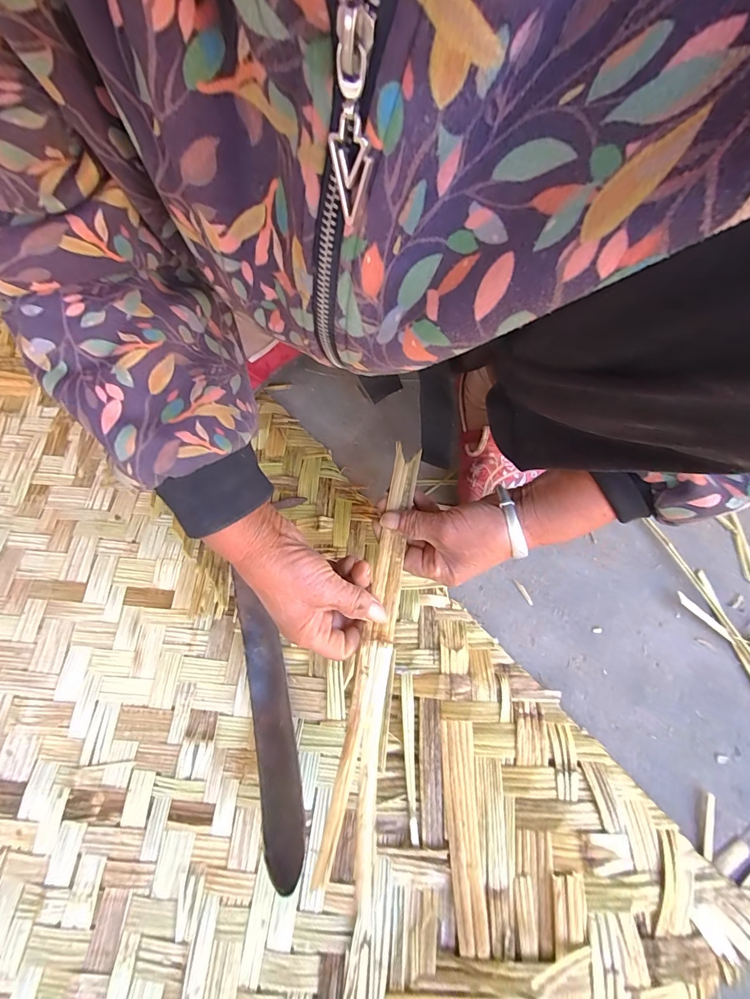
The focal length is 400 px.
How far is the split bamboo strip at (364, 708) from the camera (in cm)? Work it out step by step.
Edges: (407, 459), (358, 912)
Physical size ≈ 36.2 cm
Size in pixels = √((407 - 358)² + (912 - 459)²) = 456 px
Distance = focal length × physical size / size in pixels = 400 × 36.2 / 456 = 31.8 cm
